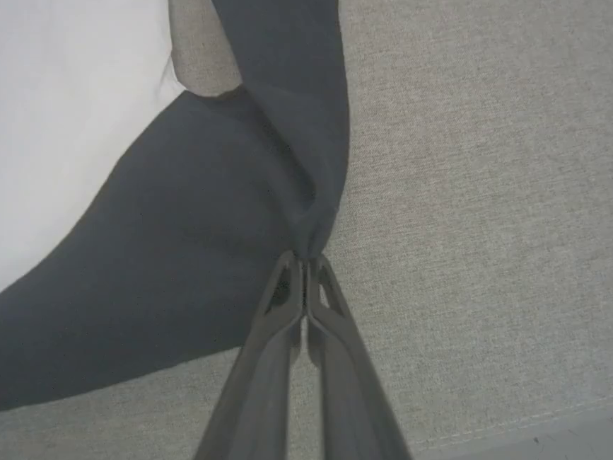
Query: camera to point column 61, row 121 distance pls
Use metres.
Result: 0.184 m.
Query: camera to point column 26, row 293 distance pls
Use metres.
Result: 0.149 m.
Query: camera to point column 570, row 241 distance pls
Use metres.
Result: 0.167 m.
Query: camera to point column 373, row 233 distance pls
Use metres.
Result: 0.170 m.
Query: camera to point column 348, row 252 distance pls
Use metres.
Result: 0.167 m.
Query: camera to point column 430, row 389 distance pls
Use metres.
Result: 0.154 m.
